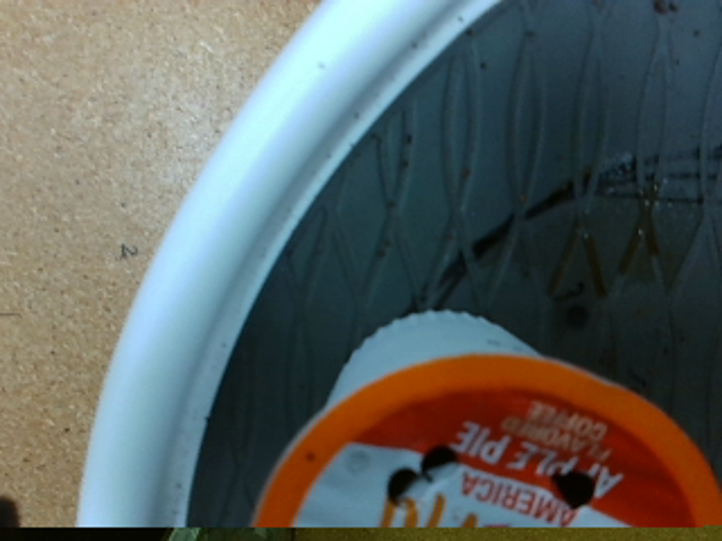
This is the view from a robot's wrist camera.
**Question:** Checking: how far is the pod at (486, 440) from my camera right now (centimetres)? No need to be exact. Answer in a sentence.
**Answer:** It's roughly 7 cm from the lens.

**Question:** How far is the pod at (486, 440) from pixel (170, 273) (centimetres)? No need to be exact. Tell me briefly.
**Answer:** Close to 5 cm.

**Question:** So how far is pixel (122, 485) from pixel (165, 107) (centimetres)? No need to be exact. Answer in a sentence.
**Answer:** I get 20 cm.

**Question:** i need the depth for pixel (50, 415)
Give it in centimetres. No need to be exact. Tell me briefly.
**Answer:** Somewhere near 30 cm.

